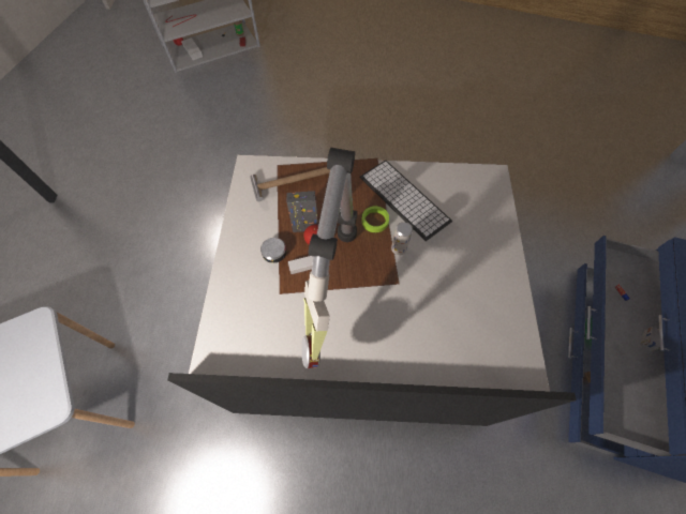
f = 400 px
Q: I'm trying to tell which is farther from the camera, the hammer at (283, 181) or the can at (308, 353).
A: the hammer
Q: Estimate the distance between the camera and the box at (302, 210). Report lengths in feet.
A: 4.2 feet
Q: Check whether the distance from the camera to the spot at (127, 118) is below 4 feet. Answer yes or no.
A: no
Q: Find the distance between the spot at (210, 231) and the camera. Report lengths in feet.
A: 7.0 feet
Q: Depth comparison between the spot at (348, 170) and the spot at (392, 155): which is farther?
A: the spot at (392, 155)
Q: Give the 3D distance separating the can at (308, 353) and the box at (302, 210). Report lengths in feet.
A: 1.6 feet
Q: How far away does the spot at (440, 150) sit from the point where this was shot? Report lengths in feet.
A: 7.9 feet
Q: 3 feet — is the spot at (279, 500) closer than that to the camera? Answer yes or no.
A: no
